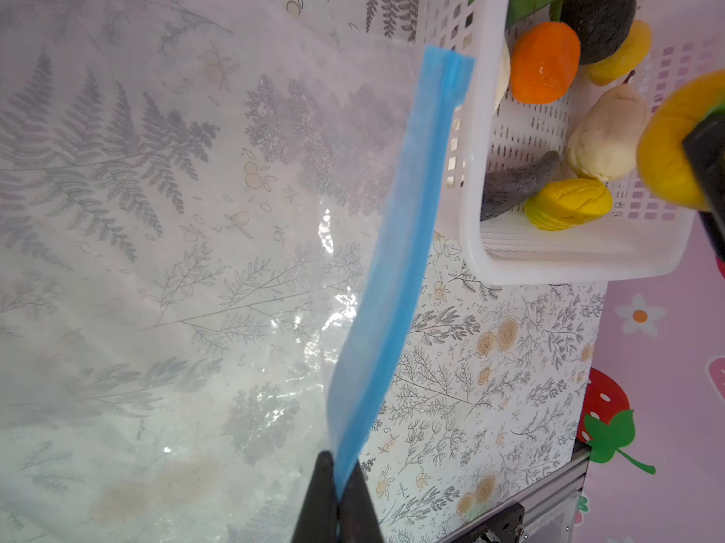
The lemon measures 47 millimeters across.
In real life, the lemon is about 94 millimeters long.
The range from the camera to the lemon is 324 millimeters.
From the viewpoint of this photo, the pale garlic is 331 millimeters away.
